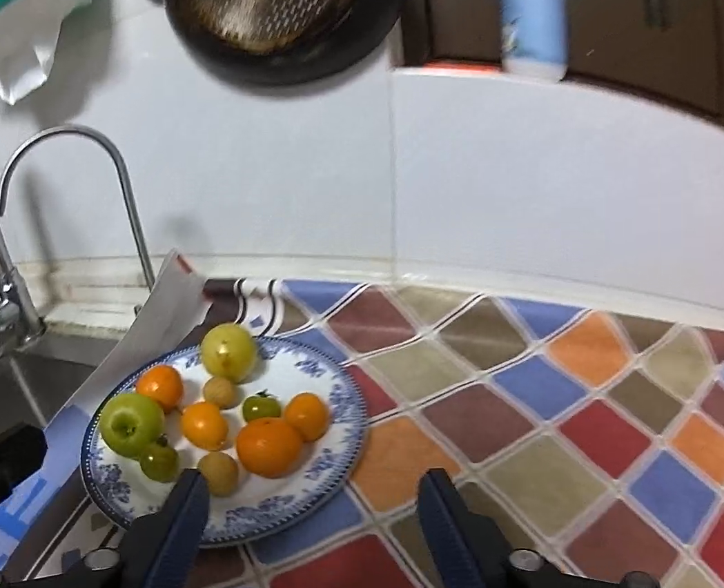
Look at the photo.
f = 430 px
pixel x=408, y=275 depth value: 422 millimeters
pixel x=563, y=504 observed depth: 228 millimeters
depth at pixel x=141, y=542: 69 millimeters
